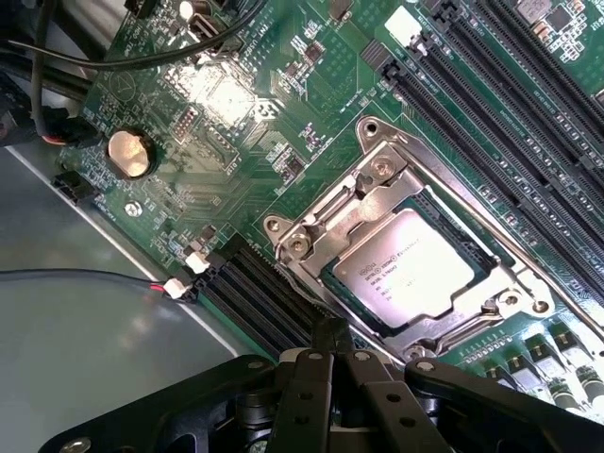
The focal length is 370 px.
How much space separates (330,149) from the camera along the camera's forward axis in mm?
142

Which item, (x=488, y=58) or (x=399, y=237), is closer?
(x=488, y=58)

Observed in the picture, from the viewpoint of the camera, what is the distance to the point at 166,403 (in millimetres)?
86

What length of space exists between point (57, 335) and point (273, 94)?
0.122 m

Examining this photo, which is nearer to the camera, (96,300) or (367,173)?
(367,173)

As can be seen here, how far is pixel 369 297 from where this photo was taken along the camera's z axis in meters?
0.153

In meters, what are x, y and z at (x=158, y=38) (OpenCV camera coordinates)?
(-0.055, -0.074, 0.142)

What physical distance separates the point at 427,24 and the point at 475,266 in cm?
8.5

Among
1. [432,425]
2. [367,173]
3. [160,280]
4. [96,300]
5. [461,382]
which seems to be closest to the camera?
[432,425]

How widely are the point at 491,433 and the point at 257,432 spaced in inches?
2.33

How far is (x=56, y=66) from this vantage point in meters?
0.172

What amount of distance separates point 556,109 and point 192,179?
13.7 centimetres

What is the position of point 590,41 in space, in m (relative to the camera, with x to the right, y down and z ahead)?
(0.085, -0.056, 0.108)

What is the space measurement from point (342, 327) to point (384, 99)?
85 millimetres

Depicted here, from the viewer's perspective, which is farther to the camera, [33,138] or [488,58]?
[33,138]

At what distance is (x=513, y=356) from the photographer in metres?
0.156

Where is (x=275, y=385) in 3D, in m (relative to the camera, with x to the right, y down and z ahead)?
(-0.007, 0.044, 0.105)

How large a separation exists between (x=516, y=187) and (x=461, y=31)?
0.178ft

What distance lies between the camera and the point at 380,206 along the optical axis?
0.137 meters

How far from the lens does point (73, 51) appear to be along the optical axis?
0.562 ft

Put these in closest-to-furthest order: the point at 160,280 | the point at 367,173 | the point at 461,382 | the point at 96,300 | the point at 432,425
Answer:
the point at 432,425
the point at 461,382
the point at 367,173
the point at 96,300
the point at 160,280

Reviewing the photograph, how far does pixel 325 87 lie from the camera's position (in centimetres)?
13.3

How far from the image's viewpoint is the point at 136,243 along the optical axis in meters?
0.186
